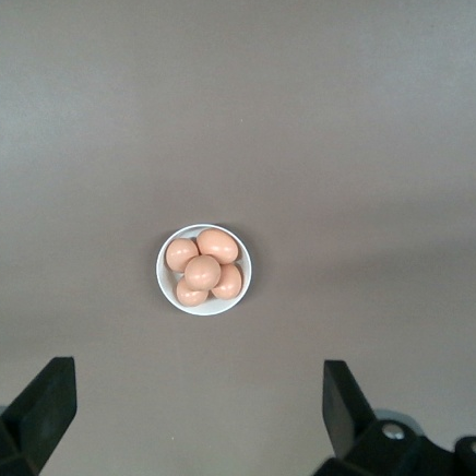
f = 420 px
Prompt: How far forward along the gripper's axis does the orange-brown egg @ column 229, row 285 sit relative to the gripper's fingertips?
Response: It's 0.35 m.

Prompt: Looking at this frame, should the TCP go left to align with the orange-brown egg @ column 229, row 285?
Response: nope

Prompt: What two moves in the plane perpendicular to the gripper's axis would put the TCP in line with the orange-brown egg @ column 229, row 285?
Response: Move the gripper 0.01 m right and 0.07 m down.

